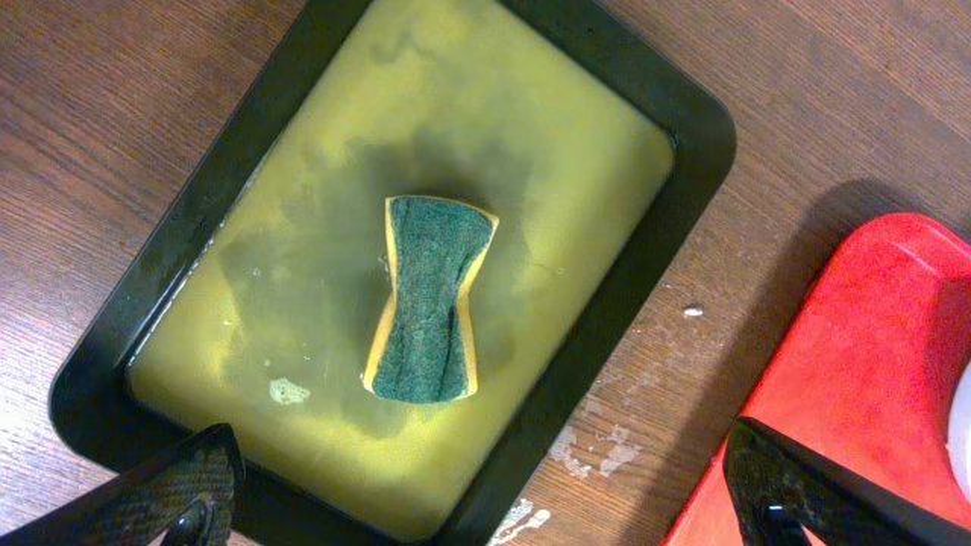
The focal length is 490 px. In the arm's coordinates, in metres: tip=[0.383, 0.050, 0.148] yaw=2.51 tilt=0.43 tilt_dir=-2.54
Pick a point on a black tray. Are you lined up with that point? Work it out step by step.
Black tray: pixel (106, 426)
Spot straight below the gripper: (440, 337)
Offset right in the picture ≈ -0.140 m
Offset up in the picture ≈ -0.038 m
Picture right, in the arm's axes = (cos(yaw), sin(yaw)) = (cos(2.51), sin(2.51)) = (-0.807, 0.590)
Picture up, in the arm's axes = (-sin(yaw), cos(yaw)) = (-0.590, -0.807)
Move = offset right * picture right + offset up * picture up = -0.140 * (-0.807, 0.590) + (-0.038) * (-0.590, -0.807) = (0.135, -0.052) m
Goal = tip + move = (0.383, 0.050) + (0.135, -0.052) = (0.518, -0.002) m
Distance to move = sqrt(0.135^2 + (-0.052)^2) = 0.145 m
Lined up (within 0.02 m)? 0.145 >= 0.02, so no
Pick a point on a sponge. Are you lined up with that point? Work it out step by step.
Sponge: pixel (419, 372)
Spot straight below the gripper: (440, 337)
Offset right in the picture ≈ -0.010 m
Offset up in the picture ≈ -0.016 m
Picture right, in the arm's axes = (cos(yaw), sin(yaw)) = (cos(2.51), sin(2.51)) = (-0.807, 0.590)
Picture up, in the arm's axes = (-sin(yaw), cos(yaw)) = (-0.590, -0.807)
Move = offset right * picture right + offset up * picture up = -0.010 * (-0.807, 0.590) + (-0.016) * (-0.590, -0.807) = (0.018, 0.007) m
Goal = tip + move = (0.383, 0.050) + (0.018, 0.007) = (0.401, 0.057) m
Distance to move = sqrt(0.018^2 + 0.007^2) = 0.019 m
Lined up (within 0.02 m)? 0.019 < 0.02, so yes
